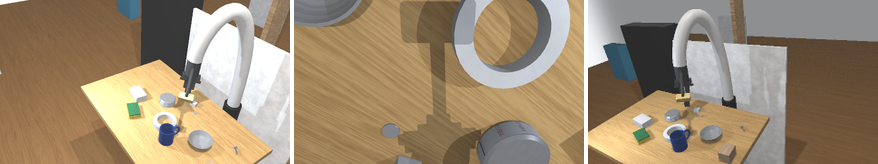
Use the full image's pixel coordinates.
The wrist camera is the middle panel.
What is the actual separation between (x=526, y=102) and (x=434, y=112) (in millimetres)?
115

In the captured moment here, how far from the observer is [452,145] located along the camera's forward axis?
0.867ft

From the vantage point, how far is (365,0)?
189mm

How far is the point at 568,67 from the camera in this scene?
23.2 centimetres

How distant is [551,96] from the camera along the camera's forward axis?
24.6cm

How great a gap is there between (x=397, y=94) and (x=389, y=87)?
0.52 inches

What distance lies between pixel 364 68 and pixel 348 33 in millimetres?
40

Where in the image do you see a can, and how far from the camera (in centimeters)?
(513, 145), 22.6 centimeters

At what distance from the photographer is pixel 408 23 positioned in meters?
0.20

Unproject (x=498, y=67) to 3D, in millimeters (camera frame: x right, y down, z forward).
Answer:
(66, -16, 216)

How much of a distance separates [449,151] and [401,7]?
7.52 inches

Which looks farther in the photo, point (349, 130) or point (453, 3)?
point (349, 130)

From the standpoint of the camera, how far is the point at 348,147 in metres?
0.25

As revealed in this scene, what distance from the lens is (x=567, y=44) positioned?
0.22m

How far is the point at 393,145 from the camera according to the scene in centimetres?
25.7

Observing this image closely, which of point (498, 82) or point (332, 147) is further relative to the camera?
point (332, 147)

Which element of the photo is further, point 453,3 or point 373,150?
point 373,150

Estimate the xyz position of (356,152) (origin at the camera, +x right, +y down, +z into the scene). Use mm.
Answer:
(-108, 93, 257)

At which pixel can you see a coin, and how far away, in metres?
(390, 130), 0.246 metres
